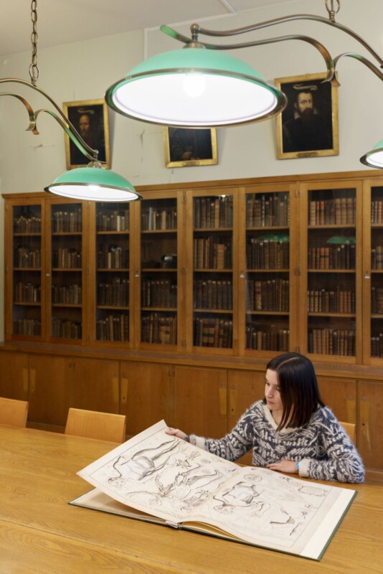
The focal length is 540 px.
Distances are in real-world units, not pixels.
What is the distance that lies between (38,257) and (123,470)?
3.57 m

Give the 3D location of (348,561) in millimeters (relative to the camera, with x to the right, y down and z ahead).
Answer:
(394, 687, 1353)

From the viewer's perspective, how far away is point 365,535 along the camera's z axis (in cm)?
149

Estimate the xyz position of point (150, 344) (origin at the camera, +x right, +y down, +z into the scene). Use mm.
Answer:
(-341, 479, 4539)

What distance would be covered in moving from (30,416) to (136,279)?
1601mm

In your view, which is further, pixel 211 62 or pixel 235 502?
pixel 235 502

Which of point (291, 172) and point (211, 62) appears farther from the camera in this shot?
point (291, 172)

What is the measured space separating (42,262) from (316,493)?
3.81 meters

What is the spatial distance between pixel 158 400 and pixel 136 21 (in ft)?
10.3

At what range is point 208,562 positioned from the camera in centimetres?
135

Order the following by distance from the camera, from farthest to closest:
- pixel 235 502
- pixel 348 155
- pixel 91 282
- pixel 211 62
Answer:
pixel 91 282
pixel 348 155
pixel 235 502
pixel 211 62

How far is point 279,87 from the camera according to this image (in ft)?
13.2

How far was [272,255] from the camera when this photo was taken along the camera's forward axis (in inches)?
164

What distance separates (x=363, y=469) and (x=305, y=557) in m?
0.65

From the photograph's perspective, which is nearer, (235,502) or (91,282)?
(235,502)

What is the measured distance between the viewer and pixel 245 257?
4.23 meters

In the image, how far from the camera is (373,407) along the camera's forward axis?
3.69 meters

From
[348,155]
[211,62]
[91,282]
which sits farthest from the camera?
[91,282]

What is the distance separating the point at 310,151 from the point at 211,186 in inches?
32.0

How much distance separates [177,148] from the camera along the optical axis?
4480 mm

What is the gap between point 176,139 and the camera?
4469 mm

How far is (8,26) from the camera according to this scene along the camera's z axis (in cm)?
453

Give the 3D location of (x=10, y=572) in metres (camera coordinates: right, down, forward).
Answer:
(-0.44, 0.70, 1.32)
